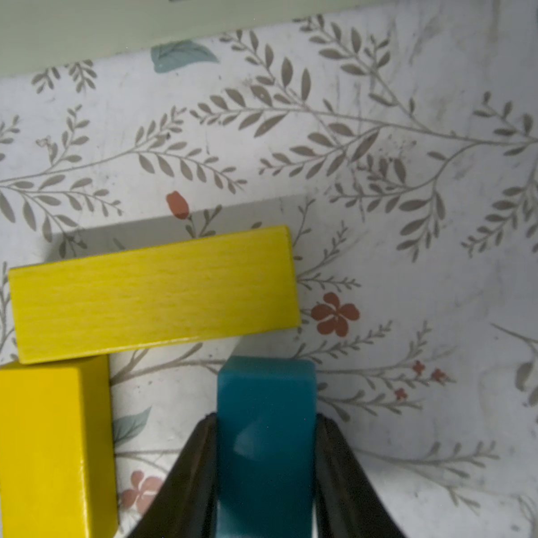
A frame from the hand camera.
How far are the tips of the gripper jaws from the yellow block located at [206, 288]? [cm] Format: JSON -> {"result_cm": 4.8}
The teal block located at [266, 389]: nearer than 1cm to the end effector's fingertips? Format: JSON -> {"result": false}
